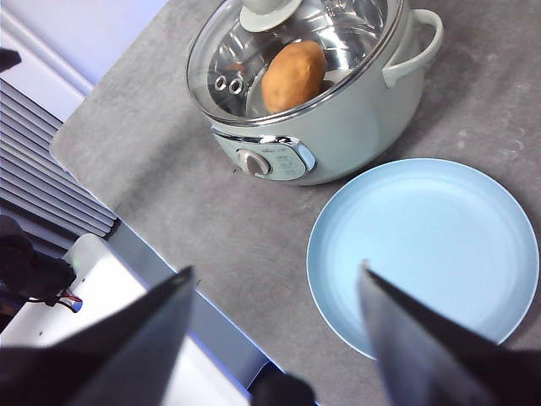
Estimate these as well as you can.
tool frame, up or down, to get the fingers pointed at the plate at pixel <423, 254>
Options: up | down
down

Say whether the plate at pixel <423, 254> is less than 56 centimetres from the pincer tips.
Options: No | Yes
Yes

